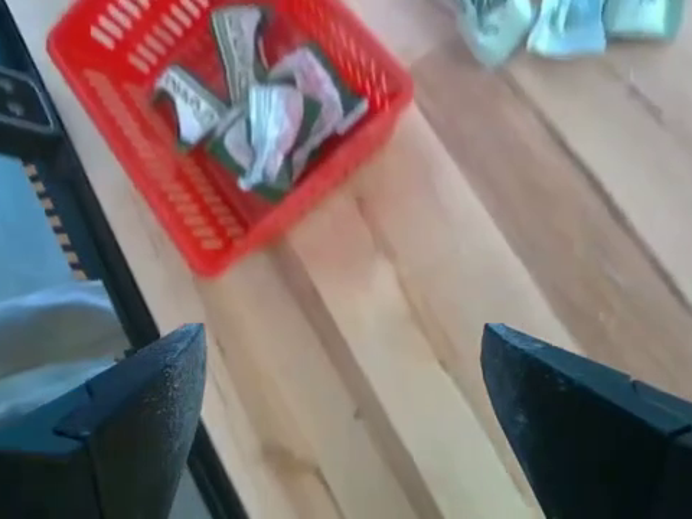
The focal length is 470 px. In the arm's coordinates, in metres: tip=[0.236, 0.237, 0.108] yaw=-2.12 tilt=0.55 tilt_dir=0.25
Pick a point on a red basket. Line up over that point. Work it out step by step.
Red basket: pixel (117, 38)
Going straight down, the gripper lands at: (431, 304)
Offset right in the picture ≈ -0.152 m
Offset up in the picture ≈ 0.136 m
Picture right, in the arm's axes = (cos(yaw), sin(yaw)) = (cos(-2.12), sin(-2.12)) = (-0.522, -0.853)
Picture up, in the arm's axes = (-sin(yaw), cos(yaw)) = (0.853, -0.522)
Move = offset right · picture right + offset up · picture up = -0.152 · (-0.522, -0.853) + 0.136 · (0.853, -0.522) = (0.195, 0.059) m
Goal = tip + move = (0.236, 0.237) + (0.195, 0.059) = (0.431, 0.296) m
Distance to move = √(0.195² + 0.059²) = 0.204 m
Lined up before moving (within 0.02 m)? 0.204 ≥ 0.02, so no
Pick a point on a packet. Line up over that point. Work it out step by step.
Packet: pixel (568, 30)
Going straight down, the gripper lands at: (431, 304)
Offset right in the picture ≈ 0.057 m
Offset up in the picture ≈ 0.117 m
Picture right, in the arm's axes = (cos(yaw), sin(yaw)) = (cos(-2.12), sin(-2.12)) = (-0.522, -0.853)
Picture up, in the arm's axes = (-sin(yaw), cos(yaw)) = (0.853, -0.522)
Move = offset right · picture right + offset up · picture up = 0.057 · (-0.522, -0.853) + 0.117 · (0.853, -0.522) = (0.070, -0.110) m
Goal = tip + move = (0.236, 0.237) + (0.070, -0.110) = (0.306, 0.127) m
Distance to move = √(0.070² + (-0.110)²) = 0.130 m
Lined up before moving (within 0.02 m)? 0.130 ≥ 0.02, so no
